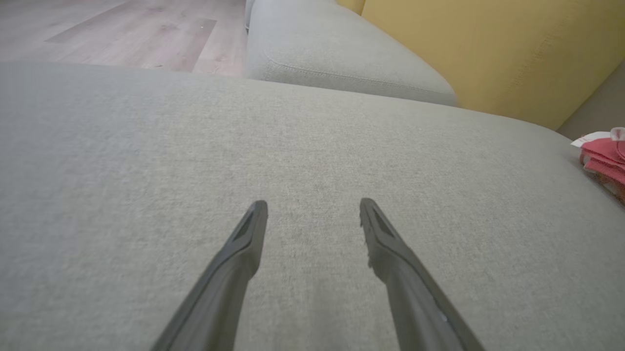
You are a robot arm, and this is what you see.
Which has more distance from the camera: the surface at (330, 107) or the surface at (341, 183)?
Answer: surface at (330, 107)
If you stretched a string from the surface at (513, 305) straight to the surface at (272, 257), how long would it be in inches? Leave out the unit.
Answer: 6.2
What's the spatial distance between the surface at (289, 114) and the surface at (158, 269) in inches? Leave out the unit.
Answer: 7.3
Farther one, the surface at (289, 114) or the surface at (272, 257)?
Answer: surface at (289, 114)
